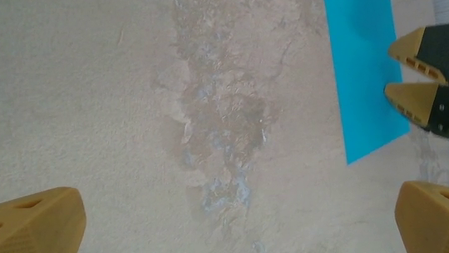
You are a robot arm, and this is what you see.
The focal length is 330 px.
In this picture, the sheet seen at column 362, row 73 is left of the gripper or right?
right
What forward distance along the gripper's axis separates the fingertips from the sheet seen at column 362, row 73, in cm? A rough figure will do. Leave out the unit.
27
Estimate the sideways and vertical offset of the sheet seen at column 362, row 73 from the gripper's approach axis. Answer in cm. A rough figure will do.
15 right, 9 down
